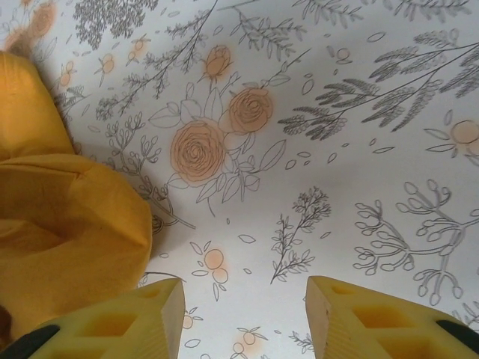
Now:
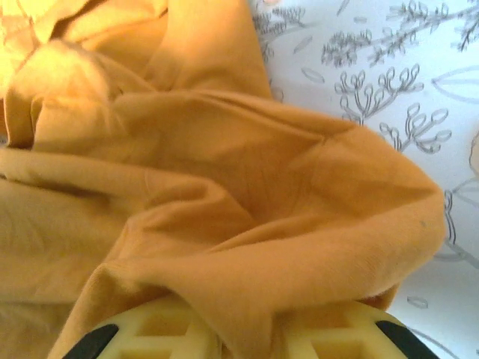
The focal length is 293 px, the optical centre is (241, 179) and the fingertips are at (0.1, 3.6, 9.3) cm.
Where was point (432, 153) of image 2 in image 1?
[155, 163]
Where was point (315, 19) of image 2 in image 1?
[89, 92]
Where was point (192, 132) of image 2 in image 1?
[11, 187]
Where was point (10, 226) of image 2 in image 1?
out of view
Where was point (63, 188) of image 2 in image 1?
out of view
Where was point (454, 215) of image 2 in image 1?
[170, 197]
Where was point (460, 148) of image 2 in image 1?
[166, 156]
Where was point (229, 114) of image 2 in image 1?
[21, 171]
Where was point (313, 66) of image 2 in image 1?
[93, 123]
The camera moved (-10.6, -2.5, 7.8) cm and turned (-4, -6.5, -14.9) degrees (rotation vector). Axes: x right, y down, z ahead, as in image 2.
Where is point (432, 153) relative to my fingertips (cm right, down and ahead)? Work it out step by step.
Same point in image 1: (155, 163)
Lens distortion: small
Corrected for the turn = (155, 163) rotated by (4, 6.5, 14.9) degrees = (199, 126)
Disparity in x = 199 - 432 = -233 px
Pixels from centre = 199 - 241 = -42 px
Depth = (focal length × move right - pixels from centre × move ahead) / disparity = (293 × (-10.6) - (-42) × 7.8) / (-233) = (-3105.8 - (-327.6)) / (-233) = -2778.2 / (-233) = 11.9 cm
Right of the camera = (x - centre x) × depth / focal length = (432 - 241) × 11.9 / 293 = 7.8 cm
Down from the camera = (y - centre y) × depth / focal length = (153 - 179) × 11.9 / 293 = -1.1 cm
Offset = (right, down, depth) - fingertips = (7.8, -1.1, 11.9) - (0.1, 3.6, 9.3) = (7.7, -4.7, 2.6) cm
Would the fingertips close on that exact spot? no
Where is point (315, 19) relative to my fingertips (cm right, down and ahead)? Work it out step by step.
Same point in image 1: (89, 92)
Lens distortion: small
Corrected for the turn = (89, 92) rotated by (4, 6.5, 14.9) degrees = (154, 42)
Disparity in x = 154 - 315 = -161 px
Pixels from centre = 154 - 241 = -87 px
Depth = (focal length × move right - pixels from centre × move ahead) / disparity = (293 × (-10.6) - (-87) × 7.8) / (-161) = (-3105.8 - (-678.6)) / (-161) = -2427.2 / (-161) = 15.1 cm
Right of the camera = (x - centre x) × depth / focal length = (315 - 241) × 15.1 / 293 = 3.8 cm
Down from the camera = (y - centre y) × depth / focal length = (19 - 179) × 15.1 / 293 = -8.2 cm
Offset = (right, down, depth) - fingertips = (3.8, -8.2, 15.1) - (0.1, 3.6, 9.3) = (3.7, -11.8, 5.8) cm
Would the fingertips close on that exact spot? no
